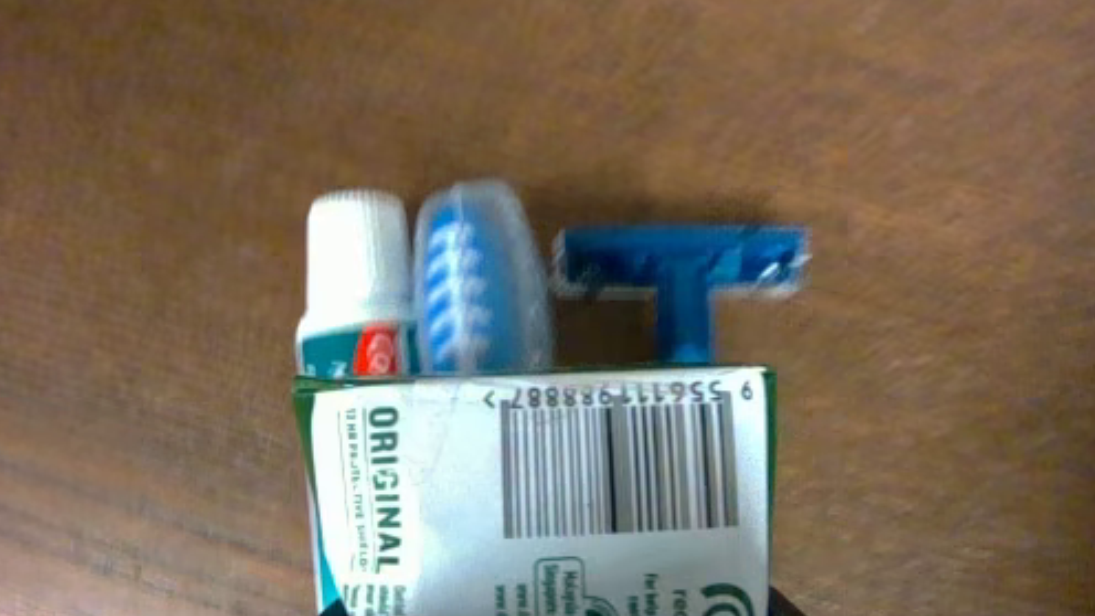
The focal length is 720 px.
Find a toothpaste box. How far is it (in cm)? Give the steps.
Location: (544, 504)
Endpoints: (331, 569), (766, 566)
Size in the image = sqrt((766 - 331)**2 + (569 - 566)**2) = 435 px
Real size ~ 5.0 cm
Distance = focal length * real size / size in the image = 720 * 5.0 / 435 = 8.3 cm
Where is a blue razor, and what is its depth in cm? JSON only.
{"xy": [685, 261], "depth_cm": 12.3}
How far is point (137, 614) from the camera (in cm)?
13.4
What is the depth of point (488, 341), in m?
0.109
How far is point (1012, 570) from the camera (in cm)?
12.4
